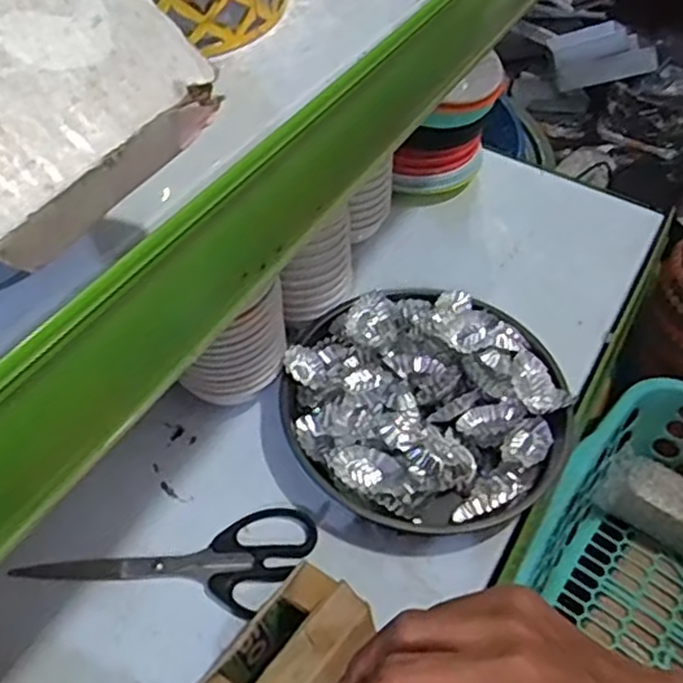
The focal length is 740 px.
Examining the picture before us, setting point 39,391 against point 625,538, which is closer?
point 39,391

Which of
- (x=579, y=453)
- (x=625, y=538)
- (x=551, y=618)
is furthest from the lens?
(x=625, y=538)

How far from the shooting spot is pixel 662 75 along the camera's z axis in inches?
72.07

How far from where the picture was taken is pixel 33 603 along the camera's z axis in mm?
492

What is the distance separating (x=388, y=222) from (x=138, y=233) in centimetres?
55.4

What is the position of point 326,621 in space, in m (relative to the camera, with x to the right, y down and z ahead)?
(-0.008, 0.153, 0.412)

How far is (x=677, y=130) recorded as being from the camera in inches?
71.28

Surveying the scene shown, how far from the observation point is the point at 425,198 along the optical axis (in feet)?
2.443

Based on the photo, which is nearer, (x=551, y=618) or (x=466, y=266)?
(x=551, y=618)

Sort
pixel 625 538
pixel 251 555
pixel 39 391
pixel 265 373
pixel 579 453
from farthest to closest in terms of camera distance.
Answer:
pixel 625 538
pixel 579 453
pixel 265 373
pixel 251 555
pixel 39 391

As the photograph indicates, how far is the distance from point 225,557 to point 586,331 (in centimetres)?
36.7

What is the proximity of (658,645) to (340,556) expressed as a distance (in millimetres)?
369

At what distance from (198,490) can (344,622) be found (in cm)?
17.2

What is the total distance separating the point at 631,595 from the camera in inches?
28.19

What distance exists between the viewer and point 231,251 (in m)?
0.207

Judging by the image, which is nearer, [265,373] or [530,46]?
[265,373]

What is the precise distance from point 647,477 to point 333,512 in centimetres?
36.7

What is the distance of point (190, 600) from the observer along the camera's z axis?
49.0 cm

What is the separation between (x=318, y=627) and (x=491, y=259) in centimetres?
41.9

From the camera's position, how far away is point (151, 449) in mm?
564

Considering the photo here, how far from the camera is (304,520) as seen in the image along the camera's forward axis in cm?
52.6

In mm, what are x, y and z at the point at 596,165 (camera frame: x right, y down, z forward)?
(422, -291, 1188)

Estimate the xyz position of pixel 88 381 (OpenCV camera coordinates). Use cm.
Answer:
(-5.8, 0.9, 17.3)
